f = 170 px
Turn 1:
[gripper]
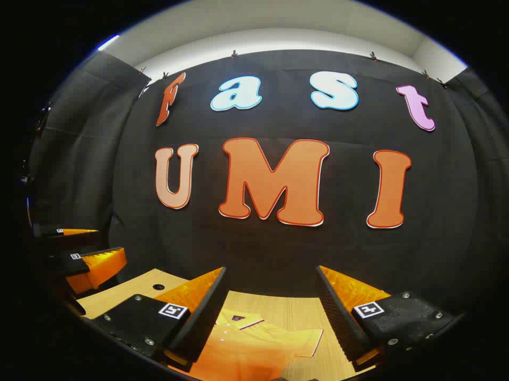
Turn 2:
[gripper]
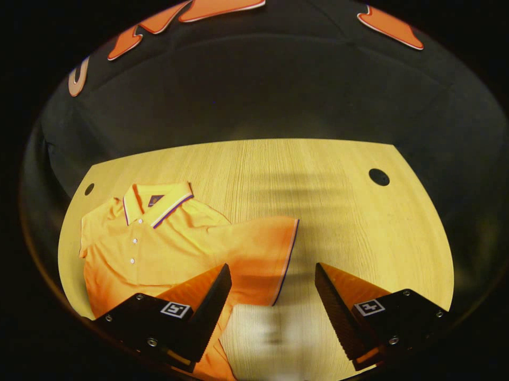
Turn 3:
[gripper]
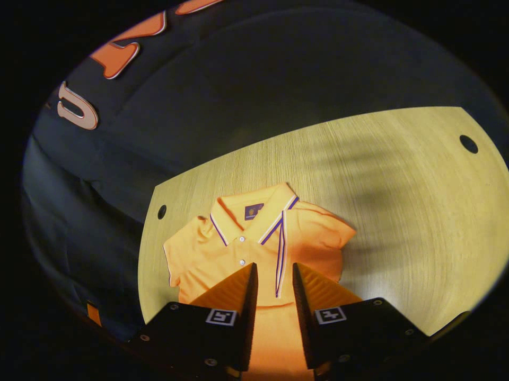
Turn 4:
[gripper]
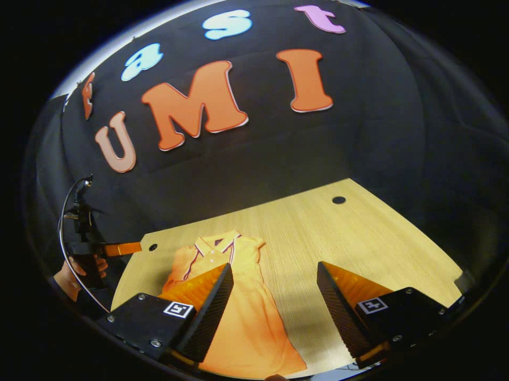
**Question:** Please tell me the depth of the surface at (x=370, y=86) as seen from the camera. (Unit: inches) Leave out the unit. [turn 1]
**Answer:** 18.4

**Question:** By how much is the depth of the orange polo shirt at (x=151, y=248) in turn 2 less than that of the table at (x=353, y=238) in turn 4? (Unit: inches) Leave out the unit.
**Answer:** 6.4

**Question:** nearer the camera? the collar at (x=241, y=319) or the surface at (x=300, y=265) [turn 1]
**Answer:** collar at (x=241, y=319)

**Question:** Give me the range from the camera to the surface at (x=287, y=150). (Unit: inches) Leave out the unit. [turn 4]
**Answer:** 24.1

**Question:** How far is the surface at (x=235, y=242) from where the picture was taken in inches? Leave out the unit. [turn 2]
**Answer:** 9.6

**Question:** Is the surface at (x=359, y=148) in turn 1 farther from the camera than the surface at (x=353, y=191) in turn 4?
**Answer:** no

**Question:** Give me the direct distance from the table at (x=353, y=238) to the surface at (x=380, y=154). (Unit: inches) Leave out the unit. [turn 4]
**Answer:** 17.6

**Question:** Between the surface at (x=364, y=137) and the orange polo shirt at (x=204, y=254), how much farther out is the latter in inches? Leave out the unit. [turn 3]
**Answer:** 2.1

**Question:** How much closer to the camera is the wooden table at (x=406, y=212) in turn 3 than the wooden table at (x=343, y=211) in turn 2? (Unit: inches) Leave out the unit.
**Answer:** 3.6

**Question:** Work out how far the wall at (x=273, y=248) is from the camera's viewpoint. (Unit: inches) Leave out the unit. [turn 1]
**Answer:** 22.2

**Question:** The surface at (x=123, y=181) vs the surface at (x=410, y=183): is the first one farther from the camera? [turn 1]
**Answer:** yes

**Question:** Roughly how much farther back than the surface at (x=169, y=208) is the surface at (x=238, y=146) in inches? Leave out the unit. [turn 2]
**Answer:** 4.9

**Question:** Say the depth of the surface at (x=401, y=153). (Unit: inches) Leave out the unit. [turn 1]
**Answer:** 17.1

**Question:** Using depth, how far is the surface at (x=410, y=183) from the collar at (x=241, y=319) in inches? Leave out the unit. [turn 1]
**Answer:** 31.7

